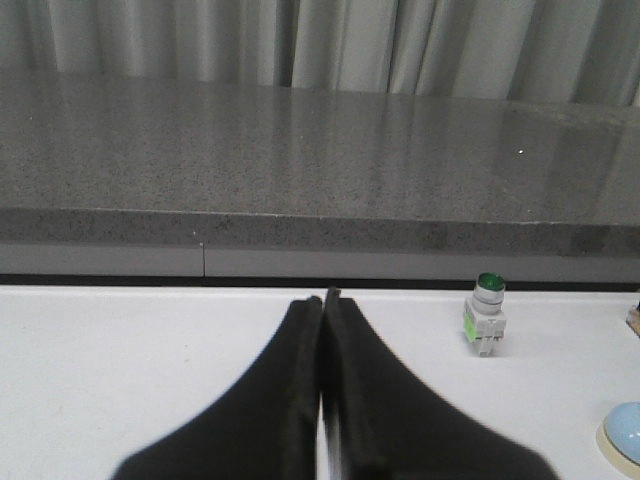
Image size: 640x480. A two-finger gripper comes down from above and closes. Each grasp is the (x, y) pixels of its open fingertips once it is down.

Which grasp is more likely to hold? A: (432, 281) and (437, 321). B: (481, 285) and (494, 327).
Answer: B

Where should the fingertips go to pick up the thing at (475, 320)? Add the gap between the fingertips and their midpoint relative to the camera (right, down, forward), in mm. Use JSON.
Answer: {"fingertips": [[460, 297], [511, 312]], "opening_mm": 48, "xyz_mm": [161, 85, 481]}

